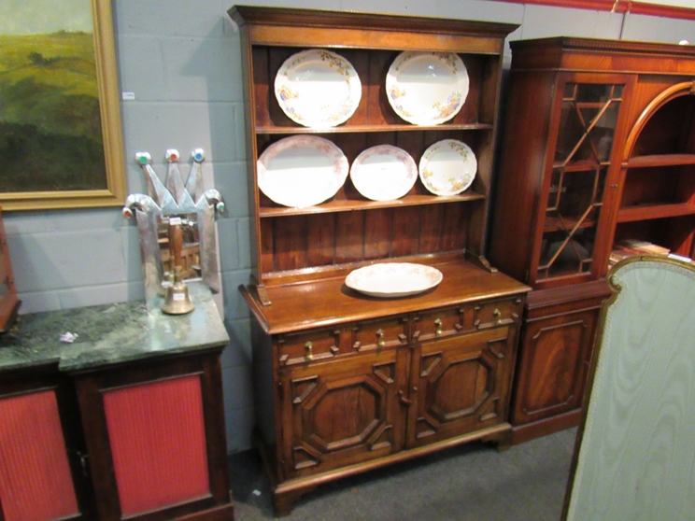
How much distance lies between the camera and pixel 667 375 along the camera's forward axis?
3.75 ft

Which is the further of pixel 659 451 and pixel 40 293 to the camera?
pixel 40 293

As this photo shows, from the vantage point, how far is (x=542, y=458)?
2404 millimetres

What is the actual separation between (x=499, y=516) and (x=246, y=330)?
1309mm

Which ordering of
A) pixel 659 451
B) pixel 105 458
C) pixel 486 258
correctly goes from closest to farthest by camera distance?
1. pixel 659 451
2. pixel 105 458
3. pixel 486 258

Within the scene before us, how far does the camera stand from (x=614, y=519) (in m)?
1.29

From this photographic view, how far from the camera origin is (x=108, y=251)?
2014mm

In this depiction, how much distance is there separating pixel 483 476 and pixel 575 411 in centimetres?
65

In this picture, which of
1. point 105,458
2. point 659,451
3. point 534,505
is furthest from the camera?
point 534,505

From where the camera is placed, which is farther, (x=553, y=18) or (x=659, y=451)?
(x=553, y=18)

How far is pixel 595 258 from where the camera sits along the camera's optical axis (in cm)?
246

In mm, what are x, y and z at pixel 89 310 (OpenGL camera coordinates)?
(-997, -193, -1993)

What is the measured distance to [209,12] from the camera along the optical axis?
1.91 meters

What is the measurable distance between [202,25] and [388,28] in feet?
2.26

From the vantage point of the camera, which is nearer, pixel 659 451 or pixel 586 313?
pixel 659 451

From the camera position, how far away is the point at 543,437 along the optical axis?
255 centimetres

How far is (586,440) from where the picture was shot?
1305 millimetres

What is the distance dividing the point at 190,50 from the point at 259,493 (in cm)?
181

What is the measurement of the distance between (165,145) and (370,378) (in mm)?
1210

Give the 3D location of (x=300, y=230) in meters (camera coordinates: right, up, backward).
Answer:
(-0.20, 0.13, -2.22)

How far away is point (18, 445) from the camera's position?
5.54 feet

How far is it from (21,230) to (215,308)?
746 millimetres

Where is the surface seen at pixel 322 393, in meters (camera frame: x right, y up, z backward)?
(-0.10, -0.52, -2.00)
